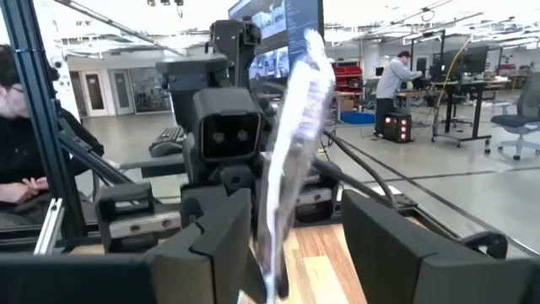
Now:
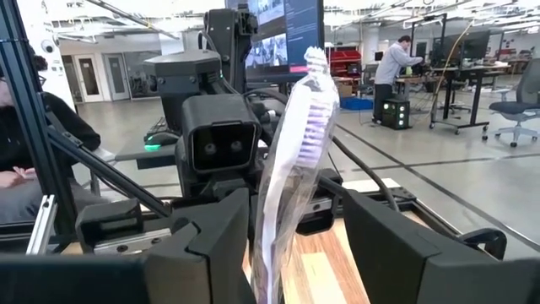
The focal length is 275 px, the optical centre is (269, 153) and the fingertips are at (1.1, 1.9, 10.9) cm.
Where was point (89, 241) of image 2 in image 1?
[104, 219]
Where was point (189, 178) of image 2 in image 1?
[198, 165]
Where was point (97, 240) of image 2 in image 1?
[111, 220]
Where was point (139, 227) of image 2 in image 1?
[150, 210]
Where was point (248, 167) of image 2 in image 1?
[253, 157]
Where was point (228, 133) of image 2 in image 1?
[235, 123]
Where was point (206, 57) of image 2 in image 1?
[214, 58]
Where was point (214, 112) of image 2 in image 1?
[223, 103]
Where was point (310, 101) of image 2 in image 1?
[310, 78]
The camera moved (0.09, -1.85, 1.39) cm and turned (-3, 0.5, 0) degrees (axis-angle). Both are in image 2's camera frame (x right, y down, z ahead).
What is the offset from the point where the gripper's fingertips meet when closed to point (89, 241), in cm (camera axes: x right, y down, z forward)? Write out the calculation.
Same point in image 1: (104, 219)
Lens distortion: small
With the camera's turn undone = (104, 219) rotated by (3, -0.5, 0) degrees = (103, 204)
Disparity in y = 204 - 241 = -37 px
Pixels from centre = 204 - 153 = 51 px
Depth = (focal length * move down - pixels from centre * move ahead) / disparity = (275 * (-1.85) - 51 * 1.39) / (-37) = (-508.75 - 70.89) / (-37) = -579.64 / (-37) = 15.7 cm
Right of the camera = (x - centre x) * depth / focal length = (89 - 269) * 15.7 / 275 = -10.3 cm
Down from the camera = (y - centre y) * depth / focal length = (241 - 153) * 15.7 / 275 = 5.0 cm
Offset = (right, down, depth) - fingertips = (-10.3, 5.0, 15.7) - (1.1, 1.9, 10.9) = (-11.4, 3.1, 4.8) cm
Between the fingers? no
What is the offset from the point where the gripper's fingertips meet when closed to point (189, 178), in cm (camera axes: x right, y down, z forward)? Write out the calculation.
Same point in image 1: (198, 165)
Lens distortion: small
With the camera's turn undone = (198, 165) rotated by (3, -0.5, 0) degrees = (196, 151)
Disparity in y = 151 - 178 = -27 px
Pixels from centre = 151 - 153 = -2 px
Depth = (focal length * move down - pixels from centre * move ahead) / disparity = (275 * (-1.85) - (-2) * 1.39) / (-27) = (-508.75 - (-2.78)) / (-27) = -505.97 / (-27) = 18.7 cm
Right of the camera = (x - centre x) * depth / focal length = (189 - 269) * 18.7 / 275 = -5.4 cm
Down from the camera = (y - centre y) * depth / focal length = (178 - 153) * 18.7 / 275 = 1.7 cm
Offset = (right, down, depth) - fingertips = (-5.4, 1.7, 18.7) - (1.1, 1.9, 10.9) = (-6.5, -0.2, 7.8) cm
Between the fingers? no
